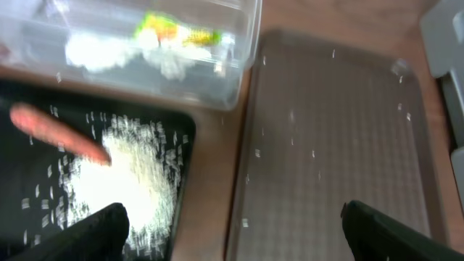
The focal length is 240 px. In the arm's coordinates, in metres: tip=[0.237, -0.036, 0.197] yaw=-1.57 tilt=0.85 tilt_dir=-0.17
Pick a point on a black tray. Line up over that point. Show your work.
Black tray: at (26, 159)
Going straight down, the gripper lands at: (198, 220)
Gap right in the image ≈ -0.207 m
Gap up in the image ≈ 0.064 m
Image right, in the arm's axes = (cos(yaw), sin(yaw)) = (cos(-1.57), sin(-1.57)) = (0.001, -1.000)
Image up, in the arm's axes = (-sin(yaw), cos(yaw)) = (1.000, 0.001)
Move = gap right × image right + gap up × image up = -0.207 × (0.001, -1.000) + 0.064 × (1.000, 0.001) = (0.064, 0.207) m
Target = tip + move = (0.237, -0.036) + (0.064, 0.207) = (0.301, 0.171) m
Length of the move = √(0.064² + 0.207²) = 0.217 m
Lined up before the move (within 0.02 m)? 0.217 ≥ 0.02, so no
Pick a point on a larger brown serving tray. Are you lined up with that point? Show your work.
Larger brown serving tray: at (336, 146)
Going straight down, the gripper lands at: (198, 220)
Gap right in the image ≈ 0.197 m
Gap up in the image ≈ 0.108 m
Image right, in the arm's axes = (cos(yaw), sin(yaw)) = (cos(-1.57), sin(-1.57)) = (0.001, -1.000)
Image up, in the arm's axes = (-sin(yaw), cos(yaw)) = (1.000, 0.001)
Move = gap right × image right + gap up × image up = 0.197 × (0.001, -1.000) + 0.108 × (1.000, 0.001) = (0.108, -0.197) m
Target = tip + move = (0.237, -0.036) + (0.108, -0.197) = (0.345, -0.233) m
Length of the move = √(0.108² + (-0.197)²) = 0.225 m
Lined up (within 0.02 m)? 0.225 ≥ 0.02, so no
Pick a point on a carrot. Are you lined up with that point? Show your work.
Carrot: at (32, 120)
Going straight down, the gripper lands at: (198, 220)
Gap right in the image ≈ -0.199 m
Gap up in the image ≈ 0.104 m
Image right, in the arm's axes = (cos(yaw), sin(yaw)) = (cos(-1.57), sin(-1.57)) = (0.001, -1.000)
Image up, in the arm's axes = (-sin(yaw), cos(yaw)) = (1.000, 0.001)
Move = gap right × image right + gap up × image up = -0.199 × (0.001, -1.000) + 0.104 × (1.000, 0.001) = (0.104, 0.199) m
Target = tip + move = (0.237, -0.036) + (0.104, 0.199) = (0.341, 0.163) m
Length of the move = √(0.104² + 0.199²) = 0.225 m
Lined up (within 0.02 m)? 0.225 ≥ 0.02, so no
